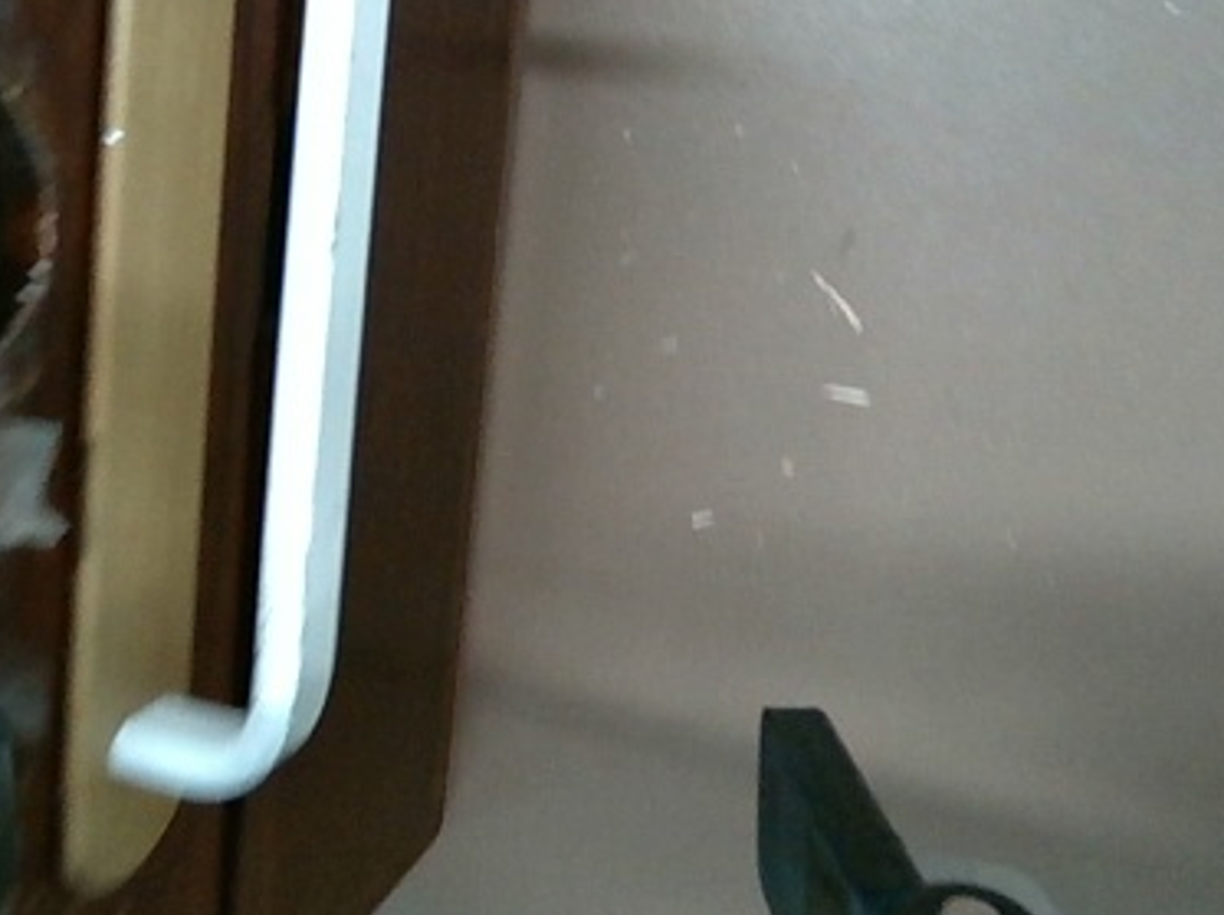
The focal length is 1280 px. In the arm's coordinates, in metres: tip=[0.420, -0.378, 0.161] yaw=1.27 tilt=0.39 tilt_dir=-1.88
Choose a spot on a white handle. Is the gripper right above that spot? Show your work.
White handle: at (182, 749)
Where the gripper would land: (680, 464)
Gap right in the image ≈ -0.036 m
Gap up in the image ≈ -0.008 m
Image right, in the arm's axes = (cos(yaw), sin(yaw)) = (cos(1.27), sin(1.27)) = (0.296, 0.955)
Image up, in the arm's axes = (-sin(yaw), cos(yaw)) = (-0.955, 0.296)
Move = gap right * image right + gap up * image up = -0.036 * (0.296, 0.955) + (-0.008) * (-0.955, 0.296) = (-0.003, -0.037) m
Target = tip + move = (0.420, -0.378) + (-0.003, -0.037) = (0.417, -0.415) m
Distance to move = sqrt((-0.003)^2 + (-0.037)^2) = 0.037 m
Lined up (within 0.02 m)? 0.037 >= 0.02, so no
